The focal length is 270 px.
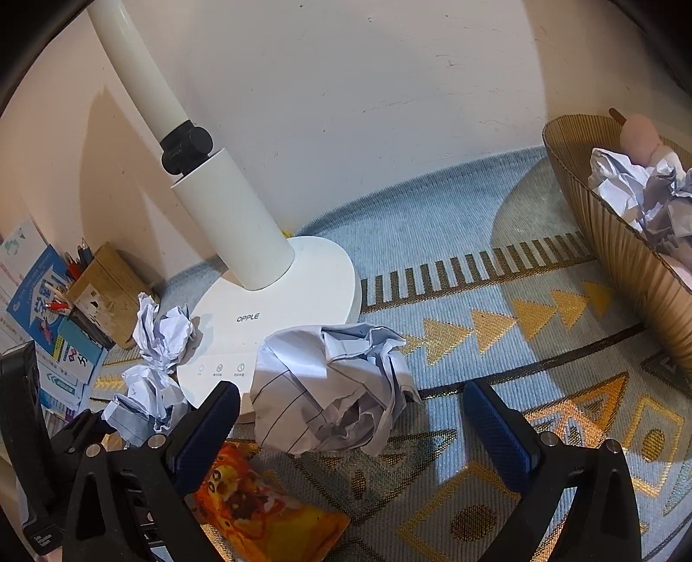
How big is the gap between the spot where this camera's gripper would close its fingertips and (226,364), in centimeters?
8.8

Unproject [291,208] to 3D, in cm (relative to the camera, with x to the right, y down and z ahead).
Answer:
(-5.3, -8.3, 23.6)

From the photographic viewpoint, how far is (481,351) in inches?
4.79

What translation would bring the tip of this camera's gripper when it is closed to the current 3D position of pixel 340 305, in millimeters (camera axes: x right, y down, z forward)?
(-5, -31, 28)

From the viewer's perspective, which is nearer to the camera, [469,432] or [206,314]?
[469,432]

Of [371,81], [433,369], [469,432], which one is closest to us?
[469,432]

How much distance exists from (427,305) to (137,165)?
0.970 ft

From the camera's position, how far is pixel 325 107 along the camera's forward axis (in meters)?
0.17

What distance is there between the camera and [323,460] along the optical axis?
0.371 ft

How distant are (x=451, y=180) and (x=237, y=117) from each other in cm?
19.4

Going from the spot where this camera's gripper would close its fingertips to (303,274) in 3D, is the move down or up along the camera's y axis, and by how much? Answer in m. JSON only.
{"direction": "up", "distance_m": 0.052}

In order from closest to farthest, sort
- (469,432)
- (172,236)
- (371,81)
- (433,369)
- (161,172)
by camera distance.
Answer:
(469,432)
(433,369)
(371,81)
(161,172)
(172,236)

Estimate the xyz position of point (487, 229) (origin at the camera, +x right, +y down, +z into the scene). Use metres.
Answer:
(0.106, -0.050, 0.176)

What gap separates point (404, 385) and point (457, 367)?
0.04 meters

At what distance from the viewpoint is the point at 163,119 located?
0.11 metres

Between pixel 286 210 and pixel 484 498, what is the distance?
0.26 m

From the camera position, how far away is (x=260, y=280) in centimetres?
19.5

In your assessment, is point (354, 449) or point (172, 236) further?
point (172, 236)

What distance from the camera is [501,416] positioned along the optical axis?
7.4cm

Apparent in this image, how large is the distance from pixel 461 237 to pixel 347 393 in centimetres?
14.4

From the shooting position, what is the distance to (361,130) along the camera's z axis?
0.602 feet

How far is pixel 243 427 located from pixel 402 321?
116 millimetres

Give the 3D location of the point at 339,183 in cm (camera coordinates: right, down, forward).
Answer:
(-0.7, -9.9, 22.0)

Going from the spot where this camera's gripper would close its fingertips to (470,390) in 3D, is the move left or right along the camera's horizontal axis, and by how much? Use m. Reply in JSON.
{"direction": "right", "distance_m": 0.052}

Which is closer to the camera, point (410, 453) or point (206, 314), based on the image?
point (410, 453)

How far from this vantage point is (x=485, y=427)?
0.08 m

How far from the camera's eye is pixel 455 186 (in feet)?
0.69
